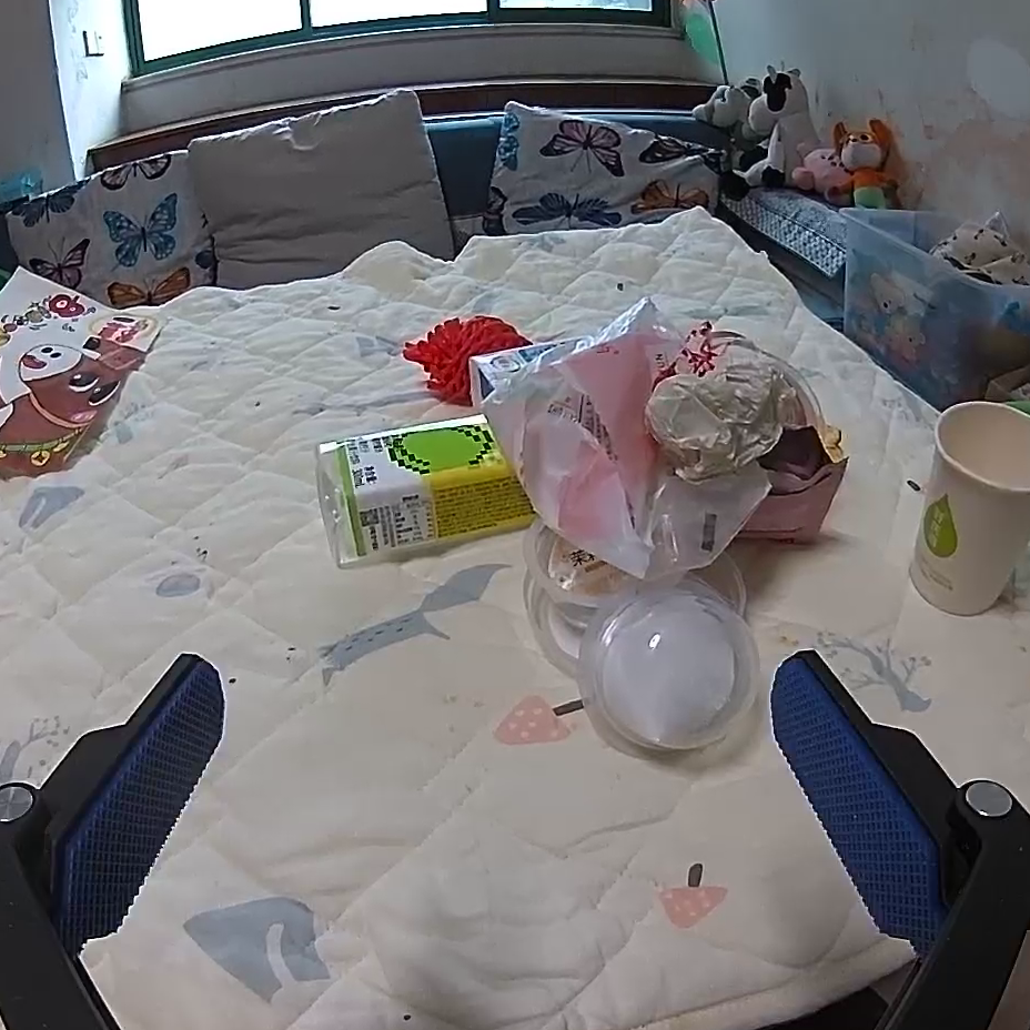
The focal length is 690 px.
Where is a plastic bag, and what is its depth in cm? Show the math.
Pixel: (571, 426)
Edge pixels: (562, 347), (696, 569)
Size in the image = √((696 − 562)² + (569 − 347)²) = 259 px
True size ≈ 10.1 cm
Distance = focal length × true size ÷ size in the image = 690 × 10.1 ÷ 259 = 26.9 cm
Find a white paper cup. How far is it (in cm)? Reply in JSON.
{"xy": [1002, 466], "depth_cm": 26.1}
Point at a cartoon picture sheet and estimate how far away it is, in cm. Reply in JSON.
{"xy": [28, 381], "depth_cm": 47.3}
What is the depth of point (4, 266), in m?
1.460
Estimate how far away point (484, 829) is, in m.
0.211
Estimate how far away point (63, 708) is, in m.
0.250
